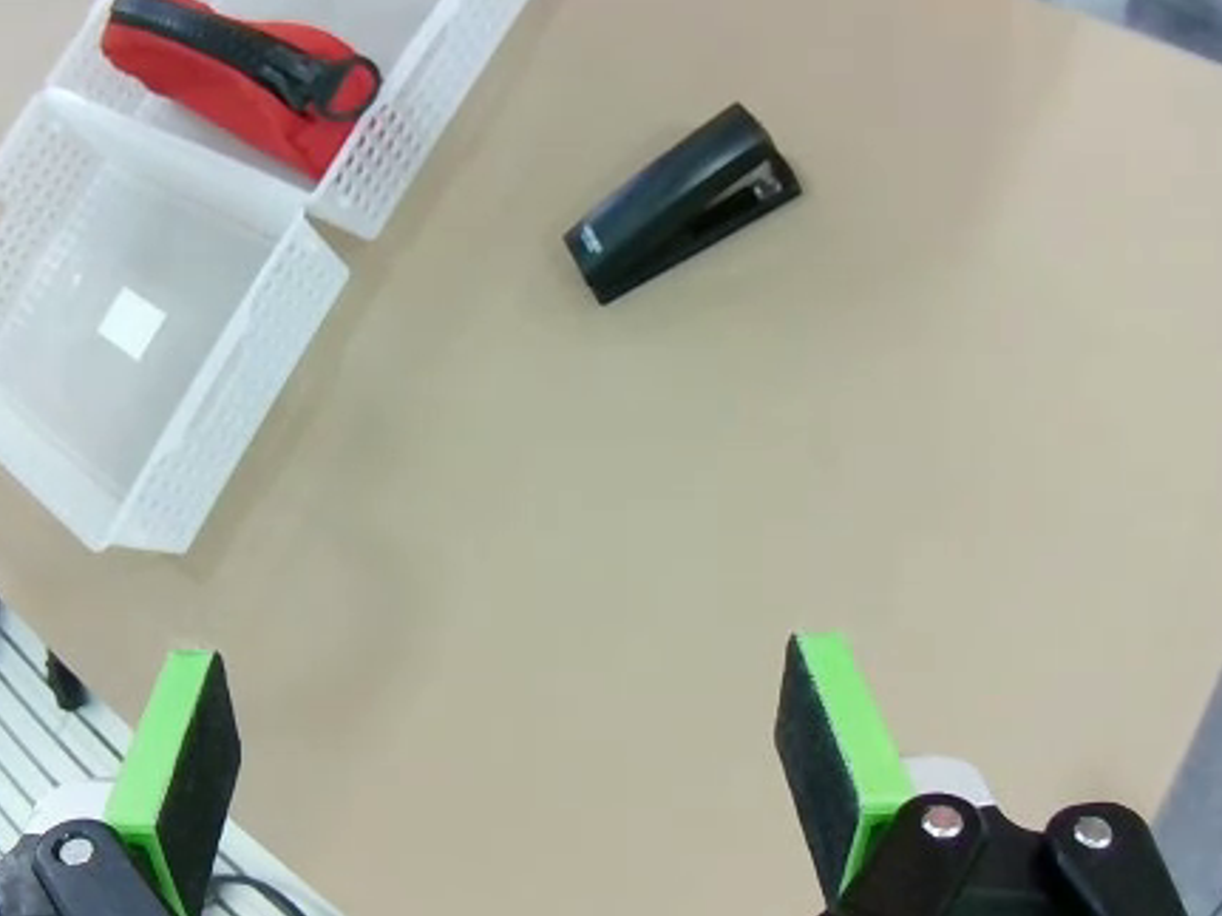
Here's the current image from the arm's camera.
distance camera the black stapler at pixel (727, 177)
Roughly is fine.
47 cm.
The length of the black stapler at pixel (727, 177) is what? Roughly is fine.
11 cm.
